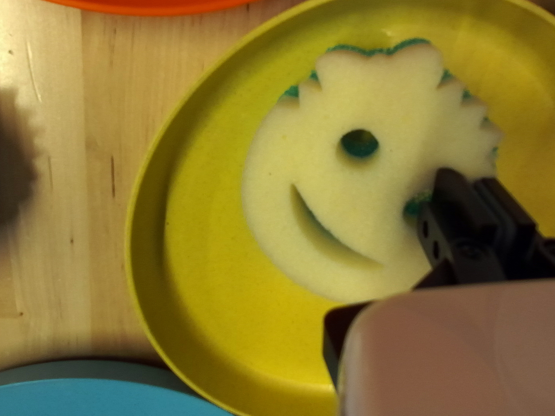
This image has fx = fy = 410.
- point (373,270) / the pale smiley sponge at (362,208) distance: 2.8 cm
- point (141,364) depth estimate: 24.3 cm
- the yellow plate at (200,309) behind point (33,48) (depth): 6.2 cm
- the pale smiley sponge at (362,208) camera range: 15.4 cm
